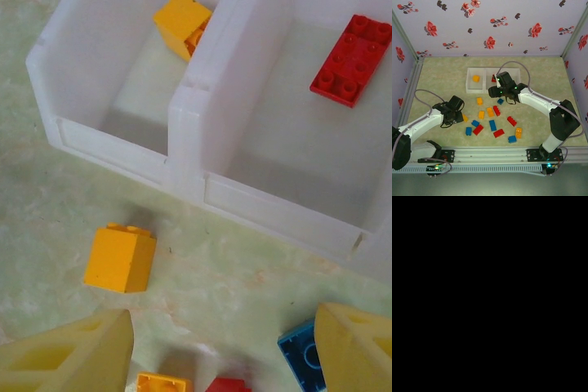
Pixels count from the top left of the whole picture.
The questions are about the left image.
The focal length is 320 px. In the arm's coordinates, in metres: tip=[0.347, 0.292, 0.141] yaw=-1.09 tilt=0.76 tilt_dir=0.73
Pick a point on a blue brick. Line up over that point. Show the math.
Blue brick: at (304, 354)
Going straight down, the gripper lands at: (266, 305)
Gap right in the image ~ 0.021 m
Gap up in the image ~ -0.026 m
Image right, in the arm's axes = (cos(yaw), sin(yaw)) = (cos(-1.09), sin(-1.09)) = (0.462, -0.887)
Image up, in the arm's axes = (-sin(yaw), cos(yaw)) = (0.887, 0.462)
Move = gap right * image right + gap up * image up = 0.021 * (0.462, -0.887) + (-0.026) * (0.887, 0.462) = (-0.013, -0.031) m
Goal = tip + move = (0.347, 0.292) + (-0.013, -0.031) = (0.334, 0.261) m
Distance to move = sqrt((-0.013)**2 + (-0.031)**2) = 0.034 m
Already lined up (within 0.02 m)? 0.034 >= 0.02, so no
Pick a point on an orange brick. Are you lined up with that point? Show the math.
Orange brick: at (183, 20)
Going straight down, the gripper lands at: (266, 305)
Gap right in the image ~ -0.043 m
Gap up in the image ~ 0.206 m
Image right, in the arm's axes = (cos(yaw), sin(yaw)) = (cos(-1.09), sin(-1.09)) = (0.462, -0.887)
Image up, in the arm's axes = (-sin(yaw), cos(yaw)) = (0.887, 0.462)
Move = gap right * image right + gap up * image up = -0.043 * (0.462, -0.887) + 0.206 * (0.887, 0.462) = (0.163, 0.133) m
Goal = tip + move = (0.347, 0.292) + (0.163, 0.133) = (0.510, 0.425) m
Distance to move = sqrt(0.163**2 + 0.133**2) = 0.210 m
Lined up (within 0.02 m)? 0.210 >= 0.02, so no
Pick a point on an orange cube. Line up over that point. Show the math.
Orange cube: at (121, 257)
Going straight down, the gripper lands at: (266, 305)
Gap right in the image ~ -0.088 m
Gap up in the image ~ 0.032 m
Image right, in the arm's axes = (cos(yaw), sin(yaw)) = (cos(-1.09), sin(-1.09)) = (0.462, -0.887)
Image up, in the arm's axes = (-sin(yaw), cos(yaw)) = (0.887, 0.462)
Move = gap right * image right + gap up * image up = -0.088 * (0.462, -0.887) + 0.032 * (0.887, 0.462) = (-0.012, 0.093) m
Goal = tip + move = (0.347, 0.292) + (-0.012, 0.093) = (0.335, 0.385) m
Distance to move = sqrt((-0.012)**2 + 0.093**2) = 0.094 m
Already lined up (within 0.02 m)? 0.094 >= 0.02, so no
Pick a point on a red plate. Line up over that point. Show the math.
Red plate: at (354, 60)
Going straight down, the gripper lands at: (266, 305)
Gap right in the image ~ 0.072 m
Gap up in the image ~ 0.156 m
Image right, in the arm's axes = (cos(yaw), sin(yaw)) = (cos(-1.09), sin(-1.09)) = (0.462, -0.887)
Image up, in the arm's axes = (-sin(yaw), cos(yaw)) = (0.887, 0.462)
Move = gap right * image right + gap up * image up = 0.072 * (0.462, -0.887) + 0.156 * (0.887, 0.462) = (0.172, 0.008) m
Goal = tip + move = (0.347, 0.292) + (0.172, 0.008) = (0.519, 0.300) m
Distance to move = sqrt(0.172**2 + 0.008**2) = 0.172 m
Already lined up (within 0.02 m)? 0.172 >= 0.02, so no
